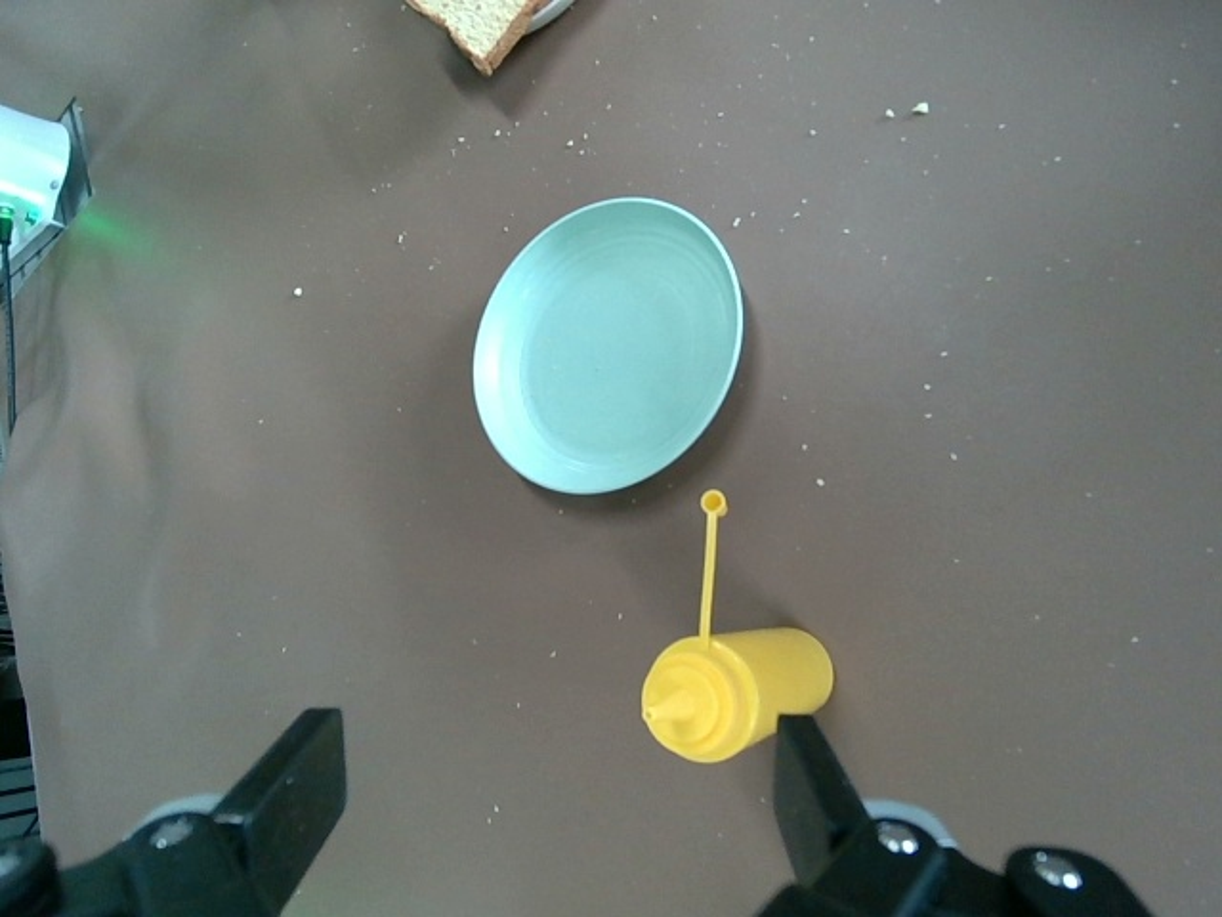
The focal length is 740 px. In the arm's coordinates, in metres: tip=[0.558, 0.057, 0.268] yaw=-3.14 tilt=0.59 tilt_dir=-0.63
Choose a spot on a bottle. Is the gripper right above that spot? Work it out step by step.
Bottle: pixel (736, 694)
Spot straight below the gripper: (765, 683)
Offset right in the picture ≈ -0.005 m
Offset up in the picture ≈ -0.002 m
Picture right, in the arm's axes = (cos(yaw), sin(yaw)) = (cos(-3.14), sin(-3.14)) = (-1.000, -0.002)
Picture up, in the arm's axes = (-sin(yaw), cos(yaw)) = (0.002, -1.000)
Move = offset right × picture right + offset up × picture up = -0.005 × (-1.000, -0.002) + (-0.002) × (0.002, -1.000) = (0.005, 0.002) m
New position = tip + move = (0.558, 0.057) + (0.005, 0.002) = (0.563, 0.059) m
Length of the move = √(0.005² + 0.002²) = 0.005 m
Lined up (within 0.02 m)? 0.005 < 0.02, so yes
